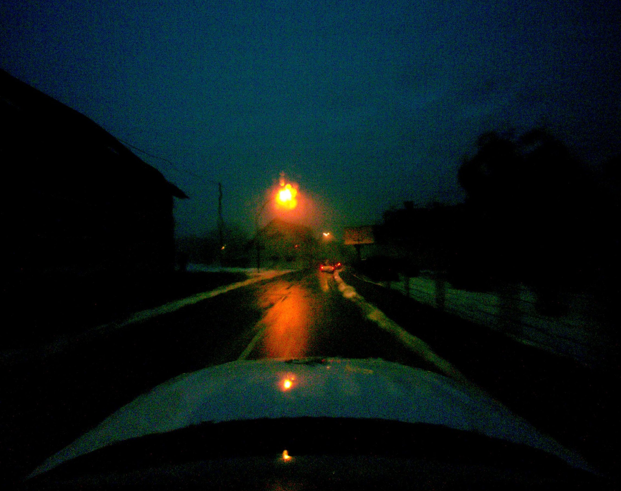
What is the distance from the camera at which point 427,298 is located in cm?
842

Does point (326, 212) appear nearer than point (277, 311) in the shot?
No

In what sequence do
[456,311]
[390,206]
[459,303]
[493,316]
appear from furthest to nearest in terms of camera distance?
[390,206]
[459,303]
[456,311]
[493,316]

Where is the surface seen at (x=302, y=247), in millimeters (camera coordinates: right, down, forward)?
(-1630, 423, 51020)

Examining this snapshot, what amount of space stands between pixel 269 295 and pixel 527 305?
8414 millimetres

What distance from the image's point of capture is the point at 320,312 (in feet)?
24.5

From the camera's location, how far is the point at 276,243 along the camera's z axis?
5191 cm

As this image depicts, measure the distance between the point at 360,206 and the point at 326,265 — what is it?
13.1 meters

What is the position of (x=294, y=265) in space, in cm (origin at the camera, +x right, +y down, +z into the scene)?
(-319, 383, 5097)

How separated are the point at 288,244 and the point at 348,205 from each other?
90.5 ft

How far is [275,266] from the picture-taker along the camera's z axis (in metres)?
51.9

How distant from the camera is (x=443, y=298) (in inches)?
283

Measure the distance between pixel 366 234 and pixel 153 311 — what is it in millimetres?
20405

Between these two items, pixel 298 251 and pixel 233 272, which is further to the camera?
pixel 298 251

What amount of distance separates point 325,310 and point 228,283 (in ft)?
31.6

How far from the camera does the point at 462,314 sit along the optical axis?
6.38 metres

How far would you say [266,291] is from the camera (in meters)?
12.6

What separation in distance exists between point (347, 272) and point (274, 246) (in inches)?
1133

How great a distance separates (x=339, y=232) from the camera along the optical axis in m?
25.6

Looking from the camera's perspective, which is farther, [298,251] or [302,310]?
[298,251]

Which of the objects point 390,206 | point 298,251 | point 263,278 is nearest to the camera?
point 263,278

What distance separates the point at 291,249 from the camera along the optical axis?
168ft

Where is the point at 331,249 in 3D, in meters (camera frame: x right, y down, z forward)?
(2.02, 0.34, 25.61)
